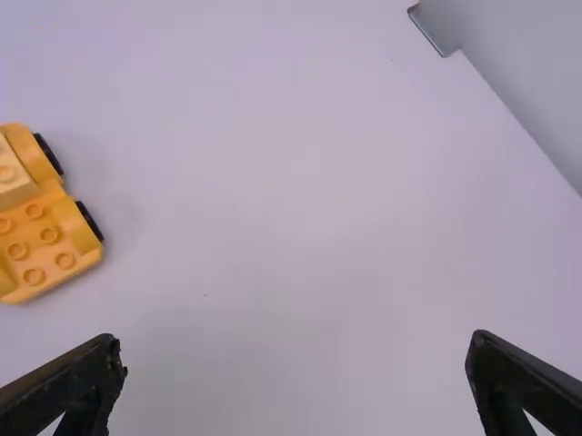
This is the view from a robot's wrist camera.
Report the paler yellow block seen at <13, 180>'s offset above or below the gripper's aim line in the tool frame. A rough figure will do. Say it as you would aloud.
Fourteen millimetres up
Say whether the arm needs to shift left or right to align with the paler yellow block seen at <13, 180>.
Left
